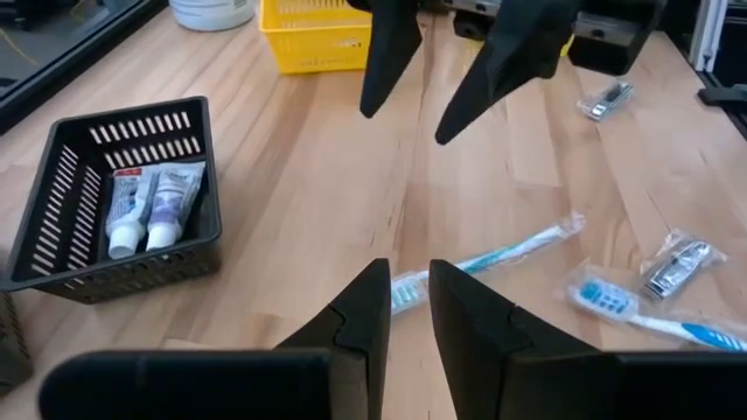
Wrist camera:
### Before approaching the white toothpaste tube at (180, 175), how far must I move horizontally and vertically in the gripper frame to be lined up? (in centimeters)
Shift 17.2 centimeters left and 2.0 centimeters down.

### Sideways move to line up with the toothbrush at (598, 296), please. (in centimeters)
Roughly 13.5 centimeters right.

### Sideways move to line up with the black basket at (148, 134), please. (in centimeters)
Roughly 20.2 centimeters left.

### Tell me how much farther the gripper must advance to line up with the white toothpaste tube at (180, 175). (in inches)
Around 8.0 inches forward.

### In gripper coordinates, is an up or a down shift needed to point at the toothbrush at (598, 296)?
It's down in the gripper's frame.

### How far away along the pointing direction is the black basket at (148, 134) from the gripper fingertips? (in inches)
Approximately 8.7 inches.

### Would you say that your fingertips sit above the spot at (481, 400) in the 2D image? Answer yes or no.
Yes.

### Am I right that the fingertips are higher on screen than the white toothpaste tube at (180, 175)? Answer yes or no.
No.

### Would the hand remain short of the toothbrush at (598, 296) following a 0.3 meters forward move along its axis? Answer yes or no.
no

